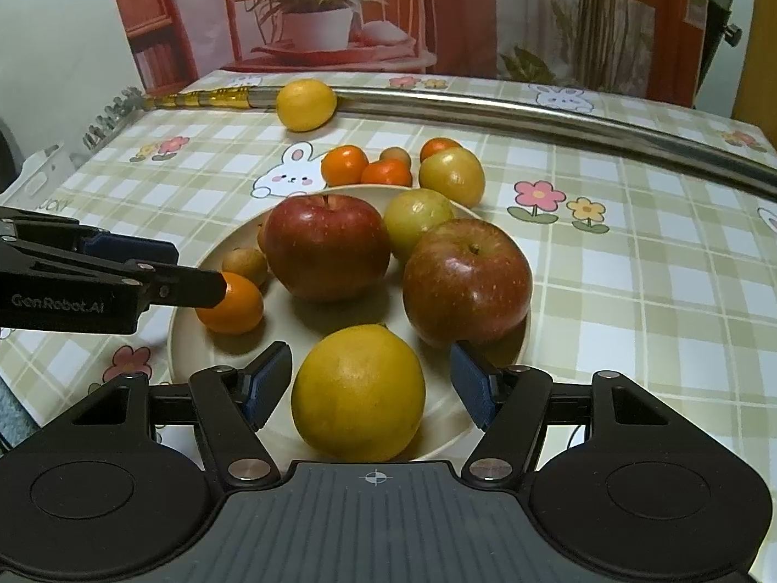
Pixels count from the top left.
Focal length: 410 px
From the image, the width of the lemon at column 306, row 103 is estimated at 6.2 centimeters.
Ranking the lemon at column 306, row 103 and the beige plate by depth, the farther comes out as the lemon.
Seen from the camera, the yellow-green fruit at column 452, row 172 lies at a depth of 26.9 centimeters.
The segment joining the beige plate at column 300, row 323 and the lemon at column 306, row 103 has a length of 24.6 centimeters.
